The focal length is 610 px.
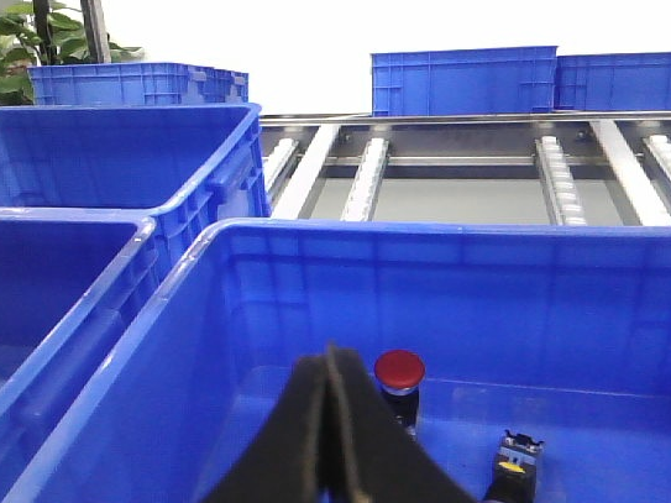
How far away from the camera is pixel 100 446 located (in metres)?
0.347

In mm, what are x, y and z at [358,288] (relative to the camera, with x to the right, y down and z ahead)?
(20, 32, 526)

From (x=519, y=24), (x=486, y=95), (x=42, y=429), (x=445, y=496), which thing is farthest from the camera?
(x=519, y=24)

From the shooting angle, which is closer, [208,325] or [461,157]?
[208,325]

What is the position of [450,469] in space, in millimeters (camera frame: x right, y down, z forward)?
(90, 170, 489)

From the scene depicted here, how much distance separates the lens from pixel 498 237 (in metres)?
0.478

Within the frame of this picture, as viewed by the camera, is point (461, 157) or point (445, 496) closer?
point (445, 496)

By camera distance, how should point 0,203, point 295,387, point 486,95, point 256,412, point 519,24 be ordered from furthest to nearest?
point 519,24, point 486,95, point 0,203, point 256,412, point 295,387

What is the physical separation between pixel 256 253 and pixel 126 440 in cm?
19.9

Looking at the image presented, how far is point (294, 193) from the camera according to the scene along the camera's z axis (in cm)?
91.1

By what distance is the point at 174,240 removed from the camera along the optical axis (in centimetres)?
56.8

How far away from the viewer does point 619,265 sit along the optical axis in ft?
1.555

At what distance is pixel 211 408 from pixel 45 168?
0.578 m

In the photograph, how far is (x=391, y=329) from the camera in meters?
0.543

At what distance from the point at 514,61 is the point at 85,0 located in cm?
139.7

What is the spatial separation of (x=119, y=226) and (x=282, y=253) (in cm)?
14.9

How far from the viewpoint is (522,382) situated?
54.8 centimetres

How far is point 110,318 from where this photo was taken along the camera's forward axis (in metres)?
0.448

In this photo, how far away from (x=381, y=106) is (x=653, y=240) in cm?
110.9

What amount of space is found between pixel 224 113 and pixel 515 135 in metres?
0.559

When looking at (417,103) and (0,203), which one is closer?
(0,203)

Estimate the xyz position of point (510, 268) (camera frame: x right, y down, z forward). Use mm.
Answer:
(139, 14, 490)

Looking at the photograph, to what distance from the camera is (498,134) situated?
1.111 metres
